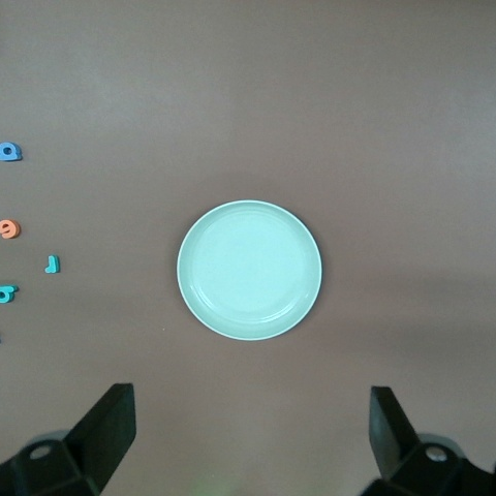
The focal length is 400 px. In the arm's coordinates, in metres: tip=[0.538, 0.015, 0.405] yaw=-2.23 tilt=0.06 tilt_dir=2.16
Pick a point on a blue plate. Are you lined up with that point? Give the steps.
Blue plate: pixel (249, 264)
Spot straight below the gripper: (277, 243)
Error right in the picture: about -0.040 m
Error up in the picture: about -0.030 m
Picture right, in the arm's axes = (cos(yaw), sin(yaw)) = (cos(-2.23), sin(-2.23)) = (-0.612, -0.790)
Picture up, in the arm's axes = (-sin(yaw), cos(yaw)) = (0.790, -0.612)
Move = error right * picture right + error up * picture up = -0.040 * (-0.612, -0.790) + (-0.030) * (0.790, -0.612) = (0.001, 0.050) m
Goal = tip + move = (0.538, 0.015) + (0.001, 0.050) = (0.539, 0.065) m
Length of the move = sqrt(0.001^2 + 0.050^2) = 0.050 m
Lined up (within 0.02 m)? 0.050 >= 0.02, so no
